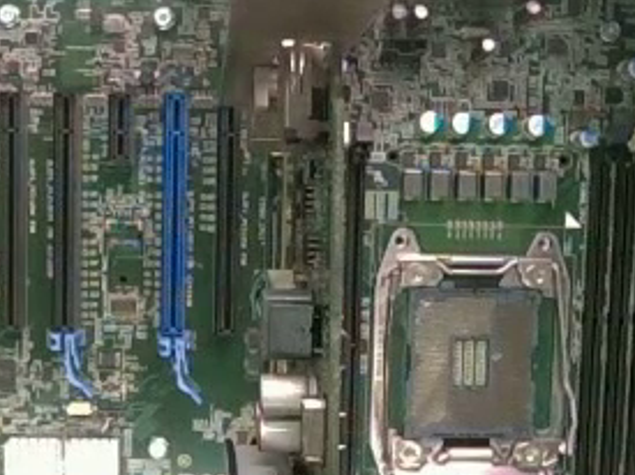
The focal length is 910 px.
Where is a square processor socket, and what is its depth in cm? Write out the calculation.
Location: (469, 340)
Endpoints: (471, 289), (471, 439)
Apparent span = 439 - 289 = 150 px
Actual span: about 5.9 cm
Distance from the camera = focal length * actual span / apparent span = 910 * 5.9 / 150 = 35.8 cm
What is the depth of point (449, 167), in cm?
34.9
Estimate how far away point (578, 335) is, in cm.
35.6
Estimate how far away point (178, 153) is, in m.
0.338
